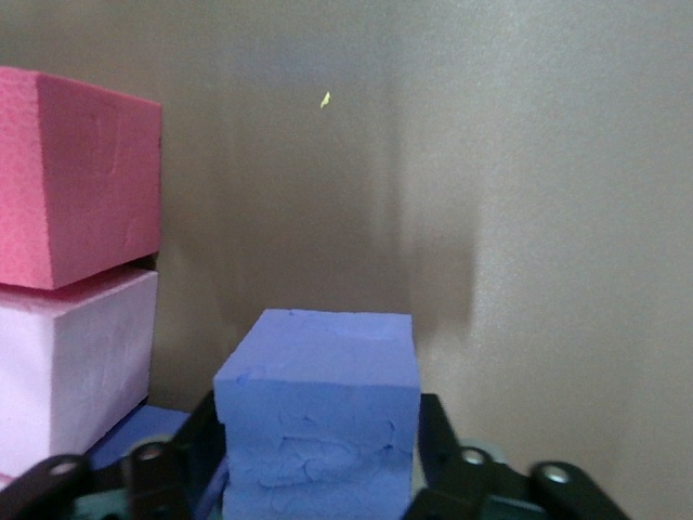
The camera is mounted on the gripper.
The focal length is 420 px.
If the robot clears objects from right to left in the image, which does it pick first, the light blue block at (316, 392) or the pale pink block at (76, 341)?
the light blue block
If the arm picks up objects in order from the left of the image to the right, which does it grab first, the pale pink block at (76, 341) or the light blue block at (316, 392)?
the pale pink block
